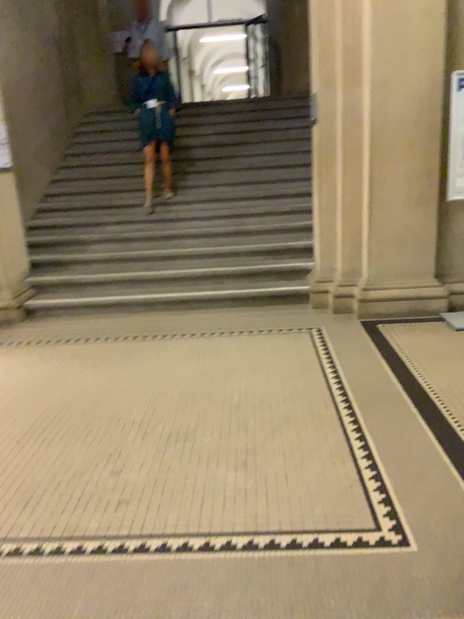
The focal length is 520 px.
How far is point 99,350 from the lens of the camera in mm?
4047

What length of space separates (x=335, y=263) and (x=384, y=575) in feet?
9.98

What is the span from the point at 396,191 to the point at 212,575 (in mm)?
3243

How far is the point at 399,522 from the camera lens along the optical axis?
1931 mm

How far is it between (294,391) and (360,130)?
7.36 feet

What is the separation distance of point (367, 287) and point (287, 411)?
182 centimetres

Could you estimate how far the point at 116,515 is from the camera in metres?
2.08

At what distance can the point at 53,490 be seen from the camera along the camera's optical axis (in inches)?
89.0

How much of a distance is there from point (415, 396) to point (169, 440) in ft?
4.56

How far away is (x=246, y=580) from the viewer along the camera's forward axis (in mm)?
1729

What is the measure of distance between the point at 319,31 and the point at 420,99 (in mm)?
958

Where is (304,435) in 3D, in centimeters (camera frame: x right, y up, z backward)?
(37, -66, -258)

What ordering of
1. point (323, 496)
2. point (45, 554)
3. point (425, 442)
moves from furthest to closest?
1. point (425, 442)
2. point (323, 496)
3. point (45, 554)

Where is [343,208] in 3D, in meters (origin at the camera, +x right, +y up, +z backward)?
(0.94, 0.79, -4.33)

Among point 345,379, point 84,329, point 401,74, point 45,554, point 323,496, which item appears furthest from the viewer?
point 84,329

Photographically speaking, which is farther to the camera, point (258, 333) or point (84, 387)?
point (258, 333)

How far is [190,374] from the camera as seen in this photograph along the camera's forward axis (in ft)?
11.2

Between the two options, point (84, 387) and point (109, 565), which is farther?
point (84, 387)

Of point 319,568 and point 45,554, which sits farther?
point 45,554

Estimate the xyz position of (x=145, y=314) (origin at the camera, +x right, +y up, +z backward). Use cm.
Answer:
(-79, -11, -473)

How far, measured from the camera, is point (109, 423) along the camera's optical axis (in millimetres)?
2828

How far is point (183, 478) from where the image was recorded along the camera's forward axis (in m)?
2.30

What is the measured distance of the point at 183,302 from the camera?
4.97m
